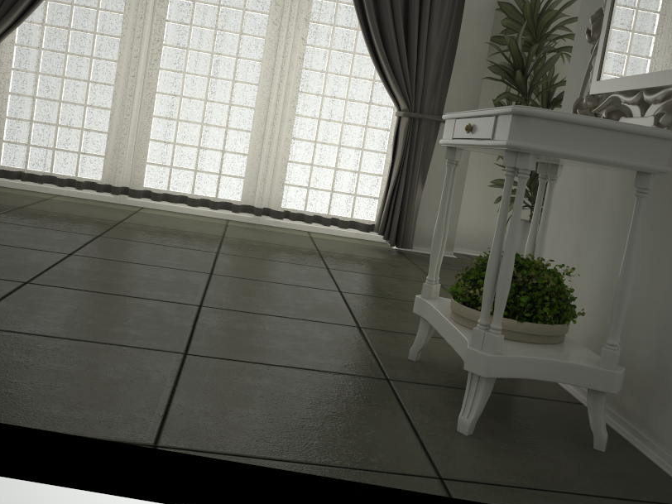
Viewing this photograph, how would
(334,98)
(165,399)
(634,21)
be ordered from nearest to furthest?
(165,399) → (634,21) → (334,98)

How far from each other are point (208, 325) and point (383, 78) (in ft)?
9.27

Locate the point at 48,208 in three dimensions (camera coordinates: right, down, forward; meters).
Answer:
(-1.76, -0.27, 4.44)

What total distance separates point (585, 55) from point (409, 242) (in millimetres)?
2527

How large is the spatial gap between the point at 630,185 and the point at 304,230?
337 centimetres

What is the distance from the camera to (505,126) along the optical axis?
1751 mm

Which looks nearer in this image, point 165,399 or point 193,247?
point 165,399

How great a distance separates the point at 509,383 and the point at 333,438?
2.81ft

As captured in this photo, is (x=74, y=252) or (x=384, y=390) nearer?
(x=384, y=390)

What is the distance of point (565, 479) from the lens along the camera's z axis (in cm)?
165

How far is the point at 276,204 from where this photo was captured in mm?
4965

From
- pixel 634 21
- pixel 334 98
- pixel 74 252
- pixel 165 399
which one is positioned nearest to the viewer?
pixel 165 399

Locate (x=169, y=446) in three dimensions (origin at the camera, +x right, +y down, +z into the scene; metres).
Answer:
(-0.33, 0.39, 1.48)

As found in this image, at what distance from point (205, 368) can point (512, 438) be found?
0.81m

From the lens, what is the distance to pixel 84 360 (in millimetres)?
1889

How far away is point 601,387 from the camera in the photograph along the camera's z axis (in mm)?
1819

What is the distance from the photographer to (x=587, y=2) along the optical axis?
262cm

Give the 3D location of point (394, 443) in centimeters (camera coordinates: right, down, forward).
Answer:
(13, 43, 169)

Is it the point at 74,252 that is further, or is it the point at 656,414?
the point at 74,252

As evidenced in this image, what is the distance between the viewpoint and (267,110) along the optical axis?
4.95 m

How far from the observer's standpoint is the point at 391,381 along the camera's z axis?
2144 millimetres

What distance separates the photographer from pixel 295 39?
4.89 m

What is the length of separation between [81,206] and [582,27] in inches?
132
